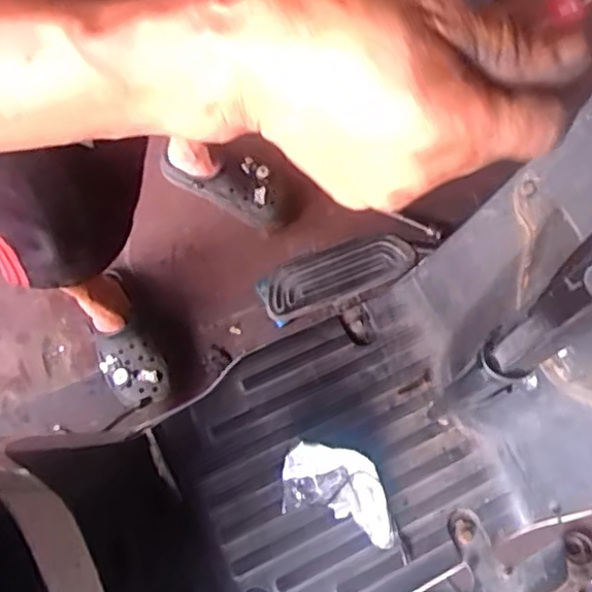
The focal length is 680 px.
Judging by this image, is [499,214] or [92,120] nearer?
[92,120]

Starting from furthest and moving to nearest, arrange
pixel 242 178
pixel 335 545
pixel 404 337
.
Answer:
1. pixel 242 178
2. pixel 404 337
3. pixel 335 545

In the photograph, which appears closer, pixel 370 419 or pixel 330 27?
pixel 330 27

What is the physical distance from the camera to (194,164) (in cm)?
111.0

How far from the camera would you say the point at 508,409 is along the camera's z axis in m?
0.707

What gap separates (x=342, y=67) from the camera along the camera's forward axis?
0.214 meters

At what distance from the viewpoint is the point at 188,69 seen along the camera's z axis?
9.09 inches

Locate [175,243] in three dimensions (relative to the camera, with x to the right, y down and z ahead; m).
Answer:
(-0.202, -0.090, 1.165)

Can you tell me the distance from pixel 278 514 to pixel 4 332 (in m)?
0.610

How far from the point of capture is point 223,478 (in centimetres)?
75.9

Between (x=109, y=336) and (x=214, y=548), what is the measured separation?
1.345ft

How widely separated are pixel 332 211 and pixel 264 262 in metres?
0.150

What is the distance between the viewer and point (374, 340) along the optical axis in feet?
2.722

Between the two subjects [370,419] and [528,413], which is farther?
[370,419]

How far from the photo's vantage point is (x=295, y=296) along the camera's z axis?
842mm

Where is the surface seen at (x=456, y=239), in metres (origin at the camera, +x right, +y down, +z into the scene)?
(0.176, -0.062, 0.729)

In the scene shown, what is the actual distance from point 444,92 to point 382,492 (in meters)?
0.615

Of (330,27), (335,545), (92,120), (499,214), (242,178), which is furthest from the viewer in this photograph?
(242,178)

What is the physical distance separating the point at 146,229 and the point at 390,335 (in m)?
0.524

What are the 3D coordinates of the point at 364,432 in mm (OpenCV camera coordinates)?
(79, 154, 769)

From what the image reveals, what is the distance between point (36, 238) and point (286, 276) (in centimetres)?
29.7

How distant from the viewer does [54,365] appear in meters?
1.105

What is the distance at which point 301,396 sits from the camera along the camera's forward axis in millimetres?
772
